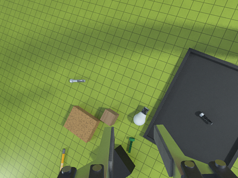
* **viewer distance to the tray at (195, 96):** 39 centimetres
* **the bolt at (205, 118) camera range:** 37 centimetres
* **farther one between the spot at pixel (174, 131) and the spot at pixel (51, 138):** The spot at pixel (51, 138)
* **the box at (81, 123) ↔ the bolt at (205, 118) distance:** 31 centimetres
* **sensor-to-bulb at (141, 117) distance:** 40 centimetres
